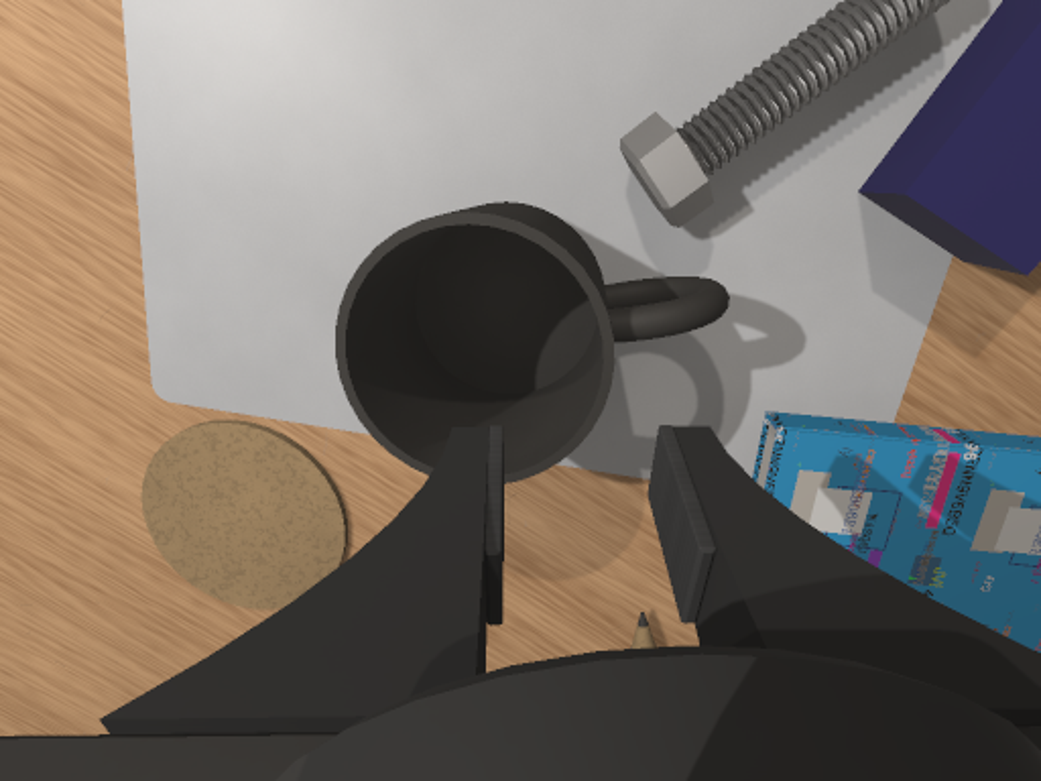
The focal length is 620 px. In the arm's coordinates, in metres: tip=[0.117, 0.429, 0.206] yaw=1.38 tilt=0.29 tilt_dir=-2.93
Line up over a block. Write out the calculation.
Block: at (976, 151)
Spot straight below the gripper: (583, 289)
Error right in the picture ≈ 0.113 m
Error up in the picture ≈ 0.047 m
Picture right, in the arm's axes = (cos(yaw), sin(yaw)) = (cos(1.38), sin(1.38)) = (0.190, 0.982)
Picture up, in the arm's axes = (-sin(yaw), cos(yaw)) = (-0.982, 0.190)
Move = error right · picture right + error up · picture up = 0.113 · (0.190, 0.982) + 0.047 · (-0.982, 0.190) = (-0.025, 0.120) m
Goal = tip + move = (0.117, 0.429) + (-0.025, 0.120) = (0.092, 0.549) m
Distance to move = √((-0.025)² + 0.120²) = 0.123 m
Lined up to begin with (within 0.02 m)? 0.123 ≥ 0.02, so no
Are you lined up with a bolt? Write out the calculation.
Bolt: at (761, 102)
Spot straight below the gripper: (583, 289)
Error right in the picture ≈ 0.052 m
Error up in the picture ≈ 0.062 m
Picture right, in the arm's axes = (cos(yaw), sin(yaw)) = (cos(1.38), sin(1.38)) = (0.190, 0.982)
Picture up, in the arm's axes = (-sin(yaw), cos(yaw)) = (-0.982, 0.190)
Move = error right · picture right + error up · picture up = 0.052 · (0.190, 0.982) + 0.062 · (-0.982, 0.190) = (-0.051, 0.063) m
Goal = tip + move = (0.117, 0.429) + (-0.051, 0.063) = (0.066, 0.492) m
Distance to move = √((-0.051)² + 0.063²) = 0.081 m
Lined up (within 0.02 m)? 0.081 ≥ 0.02, so no
